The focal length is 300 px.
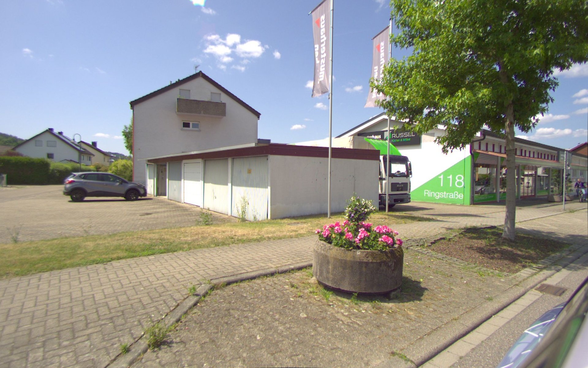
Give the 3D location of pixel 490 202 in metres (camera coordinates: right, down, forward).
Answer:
(12.73, 1.35, 19.27)

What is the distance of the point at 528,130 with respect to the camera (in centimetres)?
726

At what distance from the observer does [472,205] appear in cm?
1762

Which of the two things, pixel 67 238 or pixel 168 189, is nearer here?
pixel 67 238

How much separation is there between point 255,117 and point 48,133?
65170 millimetres

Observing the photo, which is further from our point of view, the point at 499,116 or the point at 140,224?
the point at 140,224

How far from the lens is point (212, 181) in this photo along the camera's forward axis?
13.0 metres

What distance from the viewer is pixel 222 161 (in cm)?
1228

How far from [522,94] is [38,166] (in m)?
43.1

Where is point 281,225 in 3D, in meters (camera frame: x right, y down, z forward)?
(-0.22, 1.11, 7.77)

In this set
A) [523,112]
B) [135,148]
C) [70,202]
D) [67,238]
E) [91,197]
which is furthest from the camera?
[135,148]

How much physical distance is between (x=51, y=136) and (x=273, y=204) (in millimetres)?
81598

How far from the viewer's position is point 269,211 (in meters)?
9.41

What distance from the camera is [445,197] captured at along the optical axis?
63.8 feet

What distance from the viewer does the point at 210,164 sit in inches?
520

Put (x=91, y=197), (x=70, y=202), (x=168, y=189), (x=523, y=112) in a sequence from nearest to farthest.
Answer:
(x=523, y=112), (x=70, y=202), (x=168, y=189), (x=91, y=197)

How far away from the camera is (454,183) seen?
750 inches

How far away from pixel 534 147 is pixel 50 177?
48.8 metres

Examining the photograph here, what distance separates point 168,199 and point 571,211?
68.2 feet

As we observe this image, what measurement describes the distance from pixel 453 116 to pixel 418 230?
317 centimetres

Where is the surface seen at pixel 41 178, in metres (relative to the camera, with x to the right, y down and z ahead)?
(-27.95, -0.25, 34.18)

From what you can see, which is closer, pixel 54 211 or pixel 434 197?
pixel 54 211

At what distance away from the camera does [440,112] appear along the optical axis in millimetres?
5702
